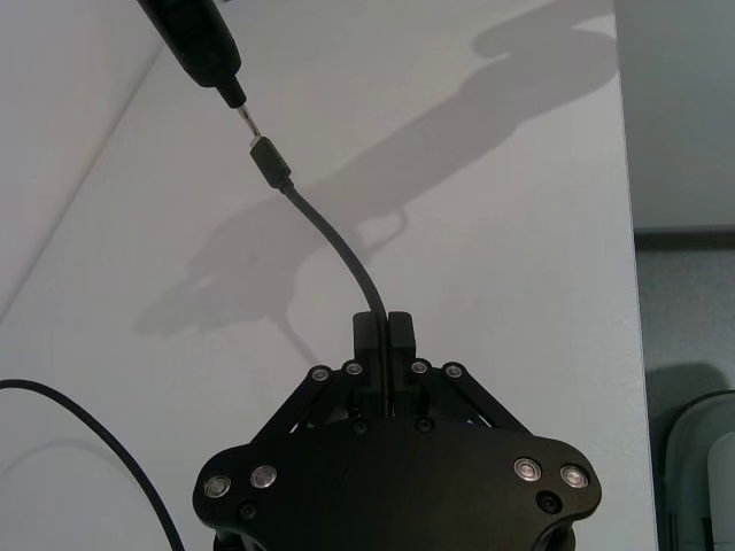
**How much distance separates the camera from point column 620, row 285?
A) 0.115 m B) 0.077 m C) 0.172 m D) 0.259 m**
D

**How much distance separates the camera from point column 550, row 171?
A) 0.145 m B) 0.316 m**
B

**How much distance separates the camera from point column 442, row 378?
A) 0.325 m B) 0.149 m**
B

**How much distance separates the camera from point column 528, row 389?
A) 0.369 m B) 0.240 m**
B

